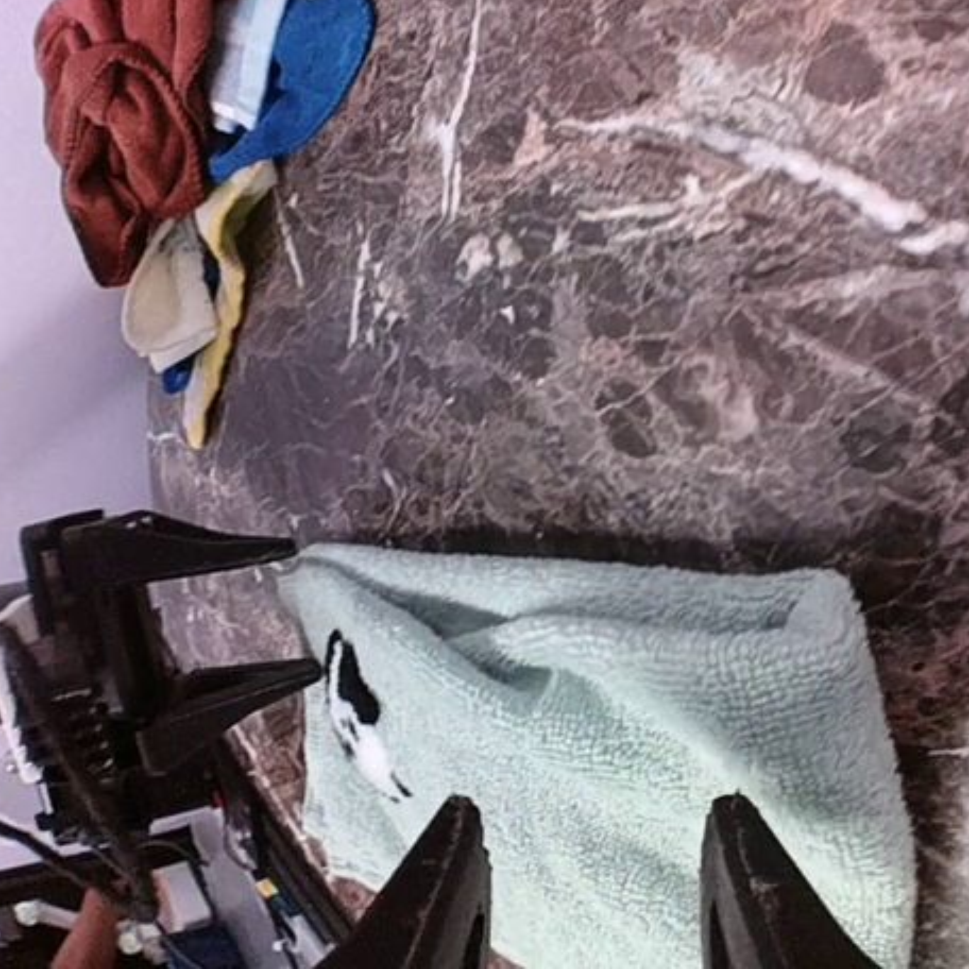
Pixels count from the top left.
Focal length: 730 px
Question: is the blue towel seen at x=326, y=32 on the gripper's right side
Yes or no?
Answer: No

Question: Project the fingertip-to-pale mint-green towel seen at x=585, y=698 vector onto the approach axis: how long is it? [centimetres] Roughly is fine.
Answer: 5 centimetres

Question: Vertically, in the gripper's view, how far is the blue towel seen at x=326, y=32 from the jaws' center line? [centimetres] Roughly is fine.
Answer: Up 14 centimetres

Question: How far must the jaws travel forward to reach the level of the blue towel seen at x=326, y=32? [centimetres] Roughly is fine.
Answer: 23 centimetres

